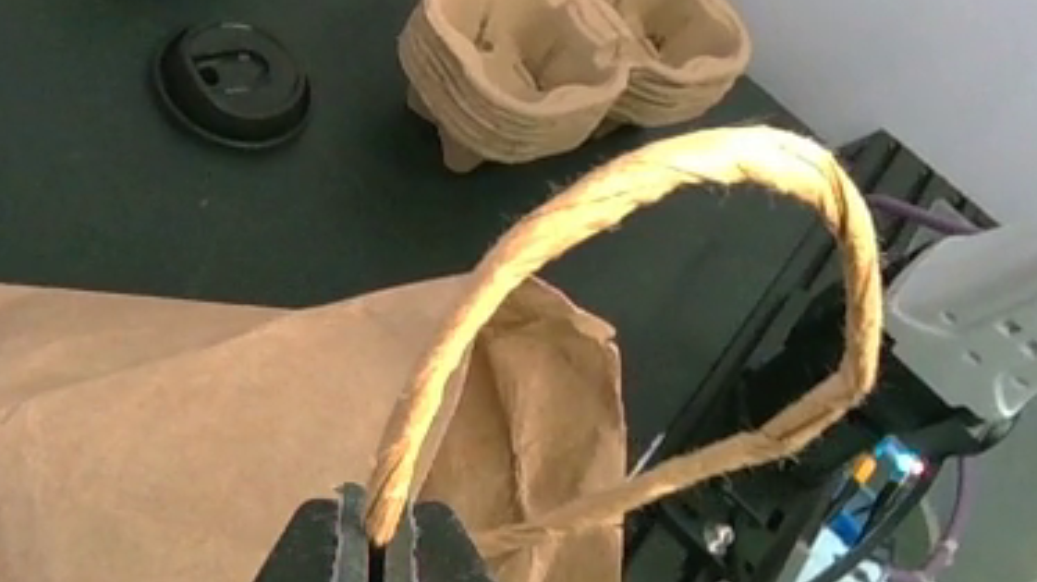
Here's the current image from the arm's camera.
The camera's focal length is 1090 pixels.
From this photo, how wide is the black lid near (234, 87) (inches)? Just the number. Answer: 3.2
